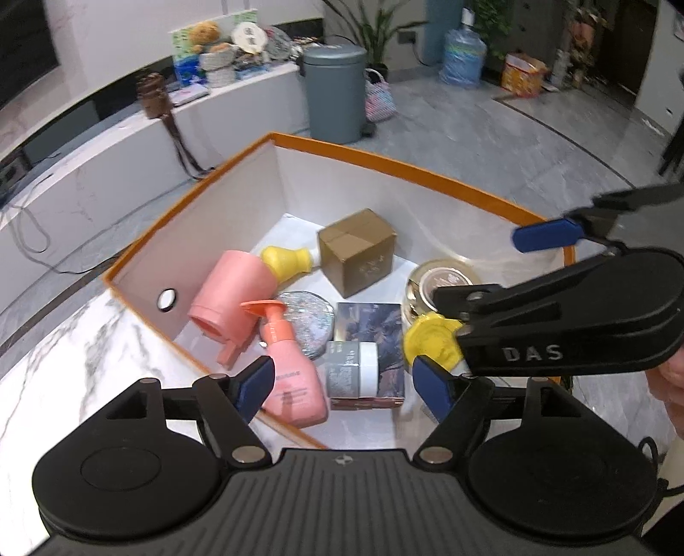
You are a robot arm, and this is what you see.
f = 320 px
Depth estimate for the glittery round case, please. [mm] Digits only.
Answer: 273
Check whether the distance from the camera to the gold round tin exceeds 140 mm. True or false?
Answer: true
Could you estimate how far the surface at (285, 364) is from the camera? [mm] Digits only.
Answer: 207
What's the z-distance of the pink cup from the camera? [mm] Digits only.
Answer: 243
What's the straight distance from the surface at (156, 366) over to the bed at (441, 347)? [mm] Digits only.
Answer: not in this picture
In three-dimensional space, how far apart are the surface at (210, 387) and the surface at (199, 300)? [mm] Digits only.
Answer: 166
Give a pixel on a grey bin, and its distance along the optical axis in mm.
Answer: (338, 92), 1030 mm
